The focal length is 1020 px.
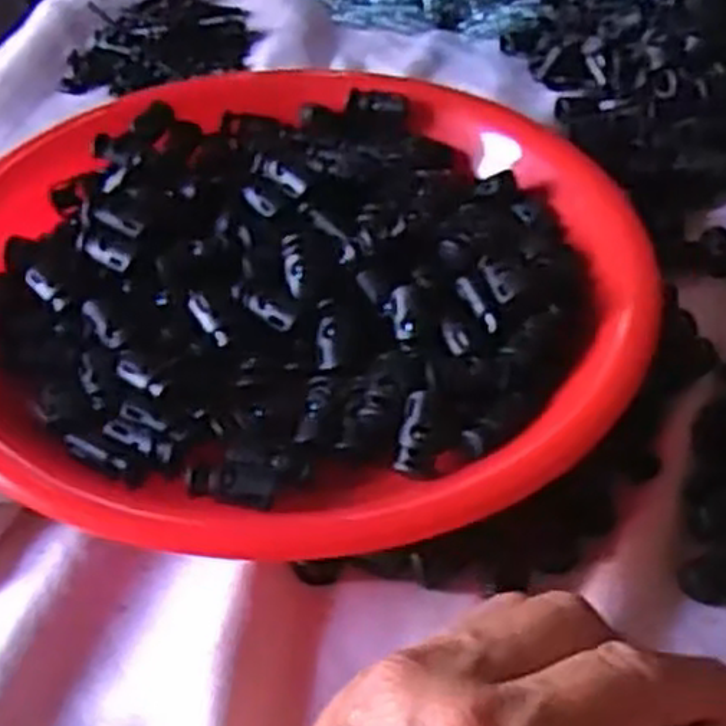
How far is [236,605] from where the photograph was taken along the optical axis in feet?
0.995

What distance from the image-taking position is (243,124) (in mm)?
447

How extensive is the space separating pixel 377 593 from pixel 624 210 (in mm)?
175

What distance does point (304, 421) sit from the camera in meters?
0.331

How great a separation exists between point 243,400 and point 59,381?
0.207ft

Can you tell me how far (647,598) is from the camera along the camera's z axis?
30.8 cm

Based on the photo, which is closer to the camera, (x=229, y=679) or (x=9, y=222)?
(x=229, y=679)

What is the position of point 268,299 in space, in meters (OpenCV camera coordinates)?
(-0.033, -0.022, 0.355)

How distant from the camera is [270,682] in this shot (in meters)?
0.291

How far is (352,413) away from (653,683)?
5.29 inches

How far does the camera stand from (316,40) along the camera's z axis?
515 mm

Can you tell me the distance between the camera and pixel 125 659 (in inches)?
11.93

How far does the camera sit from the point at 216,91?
0.449 m

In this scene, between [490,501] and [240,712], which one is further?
[490,501]

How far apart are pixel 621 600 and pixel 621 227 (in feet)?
0.476

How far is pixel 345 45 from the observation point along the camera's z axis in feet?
1.687

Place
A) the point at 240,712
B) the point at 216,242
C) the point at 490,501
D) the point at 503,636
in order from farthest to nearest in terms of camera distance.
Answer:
the point at 216,242 → the point at 490,501 → the point at 240,712 → the point at 503,636

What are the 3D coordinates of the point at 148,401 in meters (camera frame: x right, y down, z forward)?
(-0.070, 0.013, 0.334)

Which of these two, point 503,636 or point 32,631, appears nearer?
point 503,636

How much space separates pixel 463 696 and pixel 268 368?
0.503 feet

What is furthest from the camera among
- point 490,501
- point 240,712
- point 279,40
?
point 279,40

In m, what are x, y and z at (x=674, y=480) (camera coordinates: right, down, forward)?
(0.101, 0.038, 0.335)

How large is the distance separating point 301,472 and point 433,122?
0.621 feet
